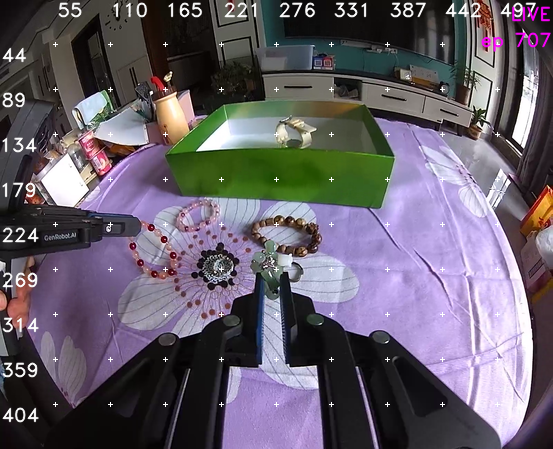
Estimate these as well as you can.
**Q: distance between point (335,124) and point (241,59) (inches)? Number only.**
76.3

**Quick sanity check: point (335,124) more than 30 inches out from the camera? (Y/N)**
N

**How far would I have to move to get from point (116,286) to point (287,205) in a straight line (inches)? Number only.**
9.2

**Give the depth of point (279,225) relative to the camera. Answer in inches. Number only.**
9.4

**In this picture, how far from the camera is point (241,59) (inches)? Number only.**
62.8

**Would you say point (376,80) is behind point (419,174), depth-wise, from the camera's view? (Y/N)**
Y

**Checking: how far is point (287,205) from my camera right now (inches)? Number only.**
10.2

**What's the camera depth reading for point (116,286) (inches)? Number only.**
7.7

